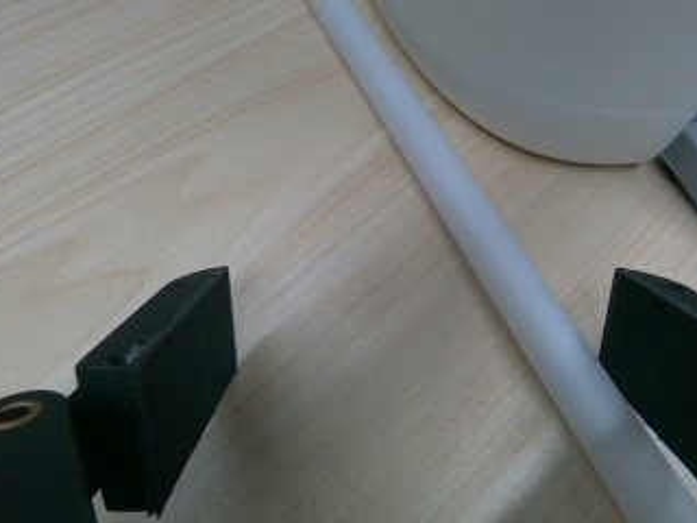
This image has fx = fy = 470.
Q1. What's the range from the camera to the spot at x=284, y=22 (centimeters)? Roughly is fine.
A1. 17 centimeters

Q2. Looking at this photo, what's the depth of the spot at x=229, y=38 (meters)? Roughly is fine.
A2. 0.16 meters

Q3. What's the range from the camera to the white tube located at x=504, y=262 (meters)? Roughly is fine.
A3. 0.11 meters

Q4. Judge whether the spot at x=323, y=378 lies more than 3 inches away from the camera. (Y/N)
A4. Y

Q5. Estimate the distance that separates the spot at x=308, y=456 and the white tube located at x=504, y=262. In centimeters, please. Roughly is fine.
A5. 6 centimeters

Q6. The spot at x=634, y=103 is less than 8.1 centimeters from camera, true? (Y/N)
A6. N

